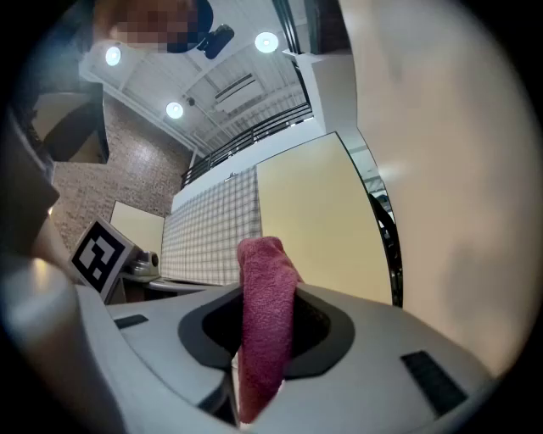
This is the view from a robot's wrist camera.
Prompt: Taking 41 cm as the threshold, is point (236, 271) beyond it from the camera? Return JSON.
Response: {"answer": true}

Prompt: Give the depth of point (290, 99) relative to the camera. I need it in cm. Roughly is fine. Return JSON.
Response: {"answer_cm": 296}

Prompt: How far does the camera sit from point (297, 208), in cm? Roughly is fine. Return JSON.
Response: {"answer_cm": 75}

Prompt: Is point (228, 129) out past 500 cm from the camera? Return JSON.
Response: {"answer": false}

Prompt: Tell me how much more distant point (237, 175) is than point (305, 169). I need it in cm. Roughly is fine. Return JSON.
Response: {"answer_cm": 31}

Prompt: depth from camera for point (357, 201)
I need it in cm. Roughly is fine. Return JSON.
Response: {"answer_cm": 59}

